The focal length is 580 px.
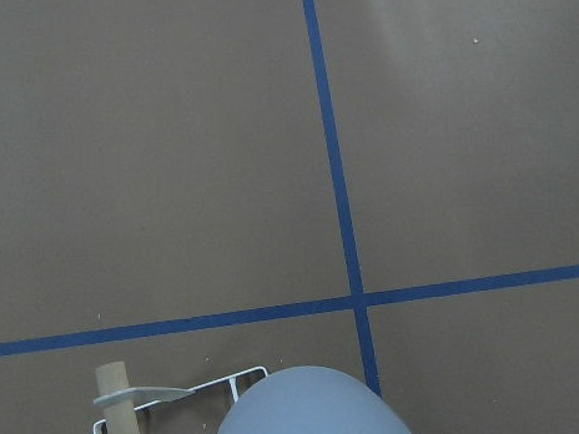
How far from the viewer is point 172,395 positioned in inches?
15.36

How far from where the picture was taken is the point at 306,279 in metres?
0.404

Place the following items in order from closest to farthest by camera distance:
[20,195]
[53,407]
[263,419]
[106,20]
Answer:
[263,419] → [53,407] → [20,195] → [106,20]

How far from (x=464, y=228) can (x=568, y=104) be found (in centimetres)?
12.2

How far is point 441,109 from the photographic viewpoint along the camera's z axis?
1.402 feet

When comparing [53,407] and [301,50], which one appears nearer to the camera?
[53,407]

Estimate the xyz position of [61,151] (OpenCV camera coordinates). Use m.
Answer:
(-0.174, -0.050, 0.441)

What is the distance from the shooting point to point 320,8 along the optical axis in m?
0.456

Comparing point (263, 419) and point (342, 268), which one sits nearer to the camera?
point (263, 419)

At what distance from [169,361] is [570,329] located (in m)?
0.269

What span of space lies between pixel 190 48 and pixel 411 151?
190mm

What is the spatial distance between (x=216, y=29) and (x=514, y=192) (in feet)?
0.844

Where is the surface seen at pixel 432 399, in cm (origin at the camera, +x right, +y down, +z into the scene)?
(9.3, 11.9, 37.8)

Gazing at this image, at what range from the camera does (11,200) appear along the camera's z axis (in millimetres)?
435

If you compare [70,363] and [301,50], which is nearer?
[70,363]

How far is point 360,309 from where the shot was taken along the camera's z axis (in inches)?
15.58

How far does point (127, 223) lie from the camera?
16.67 inches

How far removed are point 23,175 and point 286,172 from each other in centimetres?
20.1

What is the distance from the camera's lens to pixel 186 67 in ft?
1.479

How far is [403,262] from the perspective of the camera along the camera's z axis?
1.319 ft

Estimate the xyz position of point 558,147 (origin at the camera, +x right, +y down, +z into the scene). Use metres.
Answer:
(0.191, -0.049, 0.414)

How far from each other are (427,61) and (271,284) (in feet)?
0.670

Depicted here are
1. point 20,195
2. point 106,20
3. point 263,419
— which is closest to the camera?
point 263,419
